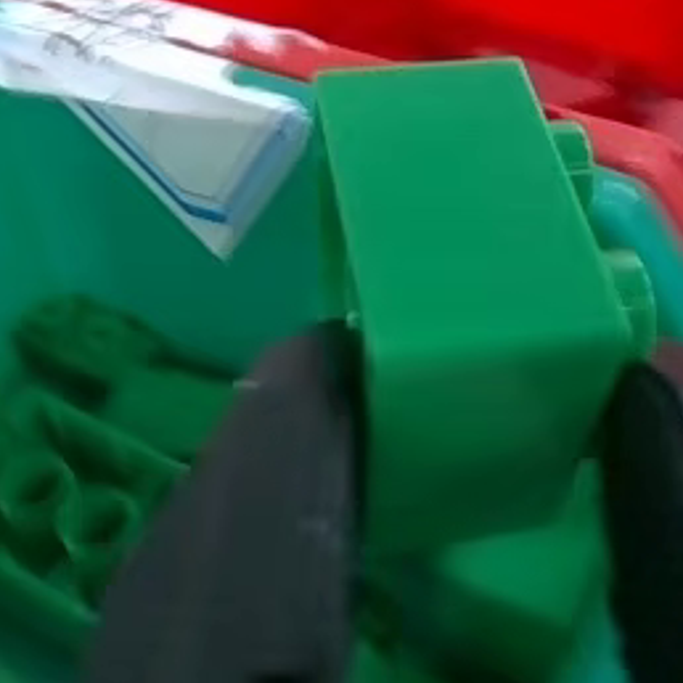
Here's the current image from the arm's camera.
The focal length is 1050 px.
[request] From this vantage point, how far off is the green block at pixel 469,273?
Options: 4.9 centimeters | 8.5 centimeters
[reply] 8.5 centimeters
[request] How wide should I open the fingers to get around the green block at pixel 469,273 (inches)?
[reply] 0.8 inches.
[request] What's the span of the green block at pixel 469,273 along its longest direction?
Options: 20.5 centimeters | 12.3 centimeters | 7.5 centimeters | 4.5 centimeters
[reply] 4.5 centimeters
